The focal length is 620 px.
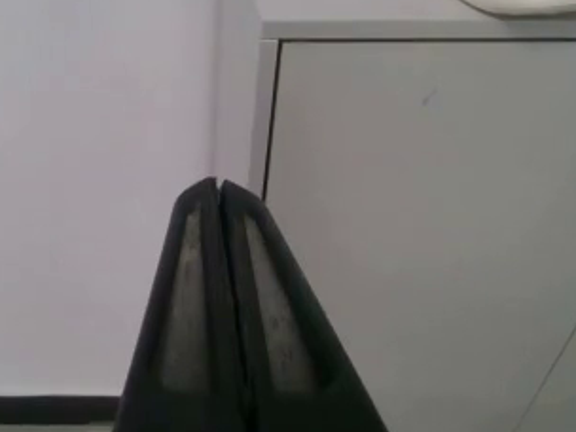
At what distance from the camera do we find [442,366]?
0.46 m

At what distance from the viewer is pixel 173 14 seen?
0.51 m

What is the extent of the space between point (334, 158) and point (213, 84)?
10.06 inches

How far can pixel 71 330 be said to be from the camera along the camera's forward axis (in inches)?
27.65

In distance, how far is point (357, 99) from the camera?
31.4 centimetres

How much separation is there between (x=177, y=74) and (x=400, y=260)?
274mm

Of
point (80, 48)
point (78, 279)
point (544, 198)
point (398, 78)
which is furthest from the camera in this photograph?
point (78, 279)

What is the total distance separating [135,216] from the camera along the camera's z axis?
621 millimetres

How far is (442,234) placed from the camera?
378 mm

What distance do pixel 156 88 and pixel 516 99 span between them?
12.50 inches

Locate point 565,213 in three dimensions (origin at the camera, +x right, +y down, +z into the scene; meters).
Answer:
(0.153, -0.001, 0.387)

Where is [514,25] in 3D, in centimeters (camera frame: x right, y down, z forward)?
(10.1, -8.7, 31.0)

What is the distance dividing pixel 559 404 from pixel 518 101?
0.875ft

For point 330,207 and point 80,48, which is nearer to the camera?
point 330,207

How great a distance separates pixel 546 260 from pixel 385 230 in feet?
0.36

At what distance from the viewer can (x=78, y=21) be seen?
506 mm

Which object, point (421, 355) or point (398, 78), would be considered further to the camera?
point (421, 355)

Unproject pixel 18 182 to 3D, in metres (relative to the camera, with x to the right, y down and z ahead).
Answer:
(-0.266, -0.034, 0.578)

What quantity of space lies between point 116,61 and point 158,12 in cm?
5.7

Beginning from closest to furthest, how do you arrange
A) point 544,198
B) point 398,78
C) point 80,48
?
point 398,78 < point 544,198 < point 80,48

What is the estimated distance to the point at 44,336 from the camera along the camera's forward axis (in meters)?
0.70

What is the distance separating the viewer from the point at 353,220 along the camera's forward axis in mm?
357

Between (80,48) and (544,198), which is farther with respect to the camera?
(80,48)
